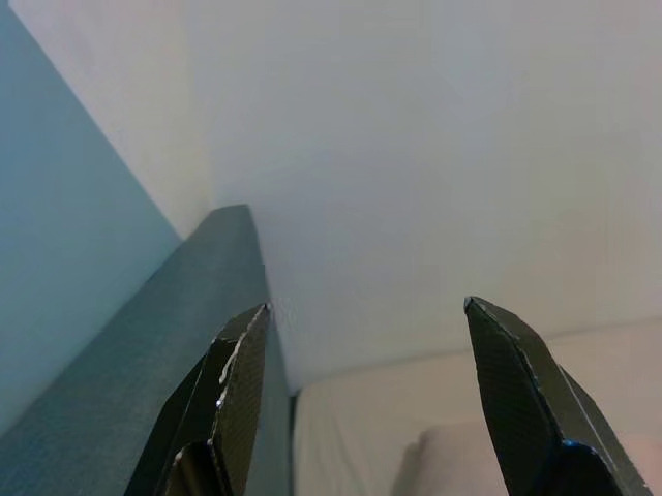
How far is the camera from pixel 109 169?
0.447 metres

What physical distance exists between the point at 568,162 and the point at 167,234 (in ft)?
2.699

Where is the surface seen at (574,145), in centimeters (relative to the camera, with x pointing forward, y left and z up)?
(89.4, -51.8, 21.6)

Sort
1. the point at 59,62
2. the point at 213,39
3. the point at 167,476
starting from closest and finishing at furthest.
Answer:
the point at 167,476 → the point at 59,62 → the point at 213,39

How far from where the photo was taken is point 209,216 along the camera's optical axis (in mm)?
774

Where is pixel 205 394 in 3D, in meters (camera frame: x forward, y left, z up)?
(0.076, 0.023, -0.027)

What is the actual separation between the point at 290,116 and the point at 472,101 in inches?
14.63

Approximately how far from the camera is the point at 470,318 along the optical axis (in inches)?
4.40

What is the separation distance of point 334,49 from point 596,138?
23.12 inches

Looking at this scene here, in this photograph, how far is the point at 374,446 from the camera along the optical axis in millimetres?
796

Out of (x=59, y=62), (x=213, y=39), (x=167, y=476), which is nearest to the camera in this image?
(x=167, y=476)

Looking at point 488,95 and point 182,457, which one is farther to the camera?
point 488,95

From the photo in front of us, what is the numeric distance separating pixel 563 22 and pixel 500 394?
3.138ft

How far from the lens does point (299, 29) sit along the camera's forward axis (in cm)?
79.7

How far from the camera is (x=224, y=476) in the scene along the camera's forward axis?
2.89 inches

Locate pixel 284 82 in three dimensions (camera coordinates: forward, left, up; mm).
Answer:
(822, 94, 321)

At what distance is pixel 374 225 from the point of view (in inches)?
35.79

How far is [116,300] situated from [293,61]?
0.583 meters

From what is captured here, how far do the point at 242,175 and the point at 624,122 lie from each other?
0.815 meters

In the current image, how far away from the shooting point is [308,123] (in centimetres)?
84.6

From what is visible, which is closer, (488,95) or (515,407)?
(515,407)

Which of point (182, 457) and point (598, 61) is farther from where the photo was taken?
point (598, 61)

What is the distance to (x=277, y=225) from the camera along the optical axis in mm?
895
